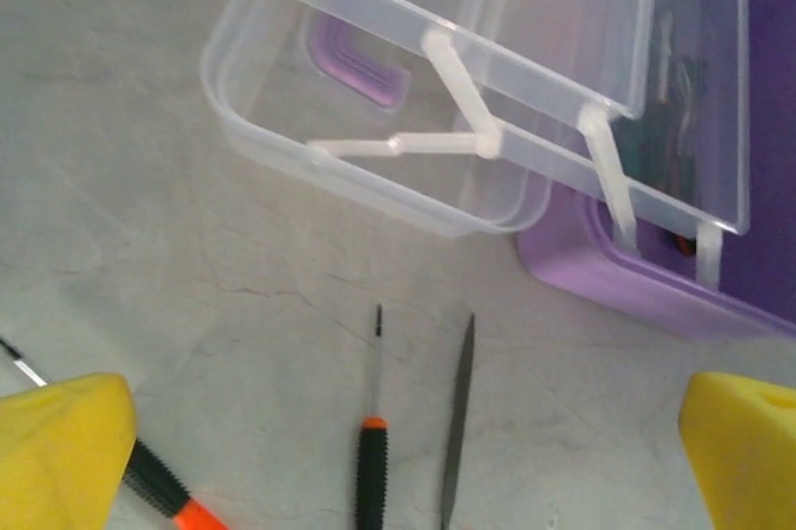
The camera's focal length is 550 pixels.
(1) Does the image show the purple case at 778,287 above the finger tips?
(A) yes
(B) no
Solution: A
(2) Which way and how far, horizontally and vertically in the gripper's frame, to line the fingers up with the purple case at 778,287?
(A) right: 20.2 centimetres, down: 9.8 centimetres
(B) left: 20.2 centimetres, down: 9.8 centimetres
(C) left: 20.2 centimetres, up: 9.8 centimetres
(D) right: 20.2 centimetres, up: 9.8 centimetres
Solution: A
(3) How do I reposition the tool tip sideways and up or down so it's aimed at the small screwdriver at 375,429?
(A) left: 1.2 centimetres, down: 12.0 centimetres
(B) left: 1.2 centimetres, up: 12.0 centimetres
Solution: A
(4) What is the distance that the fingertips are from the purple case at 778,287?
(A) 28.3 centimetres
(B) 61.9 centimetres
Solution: A
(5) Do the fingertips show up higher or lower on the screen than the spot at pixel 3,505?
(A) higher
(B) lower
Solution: A
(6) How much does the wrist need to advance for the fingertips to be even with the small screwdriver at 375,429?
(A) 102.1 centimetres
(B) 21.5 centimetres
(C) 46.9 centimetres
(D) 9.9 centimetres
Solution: D
